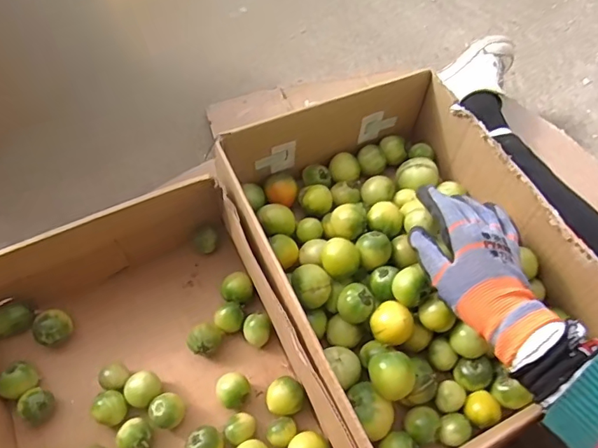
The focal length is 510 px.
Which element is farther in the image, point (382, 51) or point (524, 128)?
point (382, 51)

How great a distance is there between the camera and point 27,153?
75.0cm

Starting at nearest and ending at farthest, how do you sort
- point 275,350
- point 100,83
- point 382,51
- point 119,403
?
point 119,403 → point 275,350 → point 100,83 → point 382,51

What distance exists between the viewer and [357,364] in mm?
477

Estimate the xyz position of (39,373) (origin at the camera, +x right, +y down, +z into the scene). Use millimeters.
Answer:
(-256, 147, 504)

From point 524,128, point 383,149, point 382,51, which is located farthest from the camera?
point 382,51

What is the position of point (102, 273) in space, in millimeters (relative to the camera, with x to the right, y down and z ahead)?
(-209, 52, 544)

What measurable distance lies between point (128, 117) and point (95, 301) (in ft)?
1.221

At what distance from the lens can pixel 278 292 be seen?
1.431ft

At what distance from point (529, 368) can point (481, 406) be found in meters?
0.115

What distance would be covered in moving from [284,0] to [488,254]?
76.3cm

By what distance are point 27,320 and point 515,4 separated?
3.278 feet

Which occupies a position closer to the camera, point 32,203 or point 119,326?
point 119,326

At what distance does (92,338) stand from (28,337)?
0.060 metres

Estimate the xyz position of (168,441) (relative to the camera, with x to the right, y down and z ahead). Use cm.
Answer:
(-12.0, 20.0, 47.0)

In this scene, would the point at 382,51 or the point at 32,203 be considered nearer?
the point at 32,203

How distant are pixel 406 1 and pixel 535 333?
823mm

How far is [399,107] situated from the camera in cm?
62.0

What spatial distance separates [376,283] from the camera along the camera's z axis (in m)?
0.500

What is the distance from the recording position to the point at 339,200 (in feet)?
1.908

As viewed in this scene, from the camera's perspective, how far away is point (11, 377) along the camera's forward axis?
18.80 inches

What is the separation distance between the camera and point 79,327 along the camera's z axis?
1.754 feet

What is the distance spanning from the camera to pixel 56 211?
0.752 metres
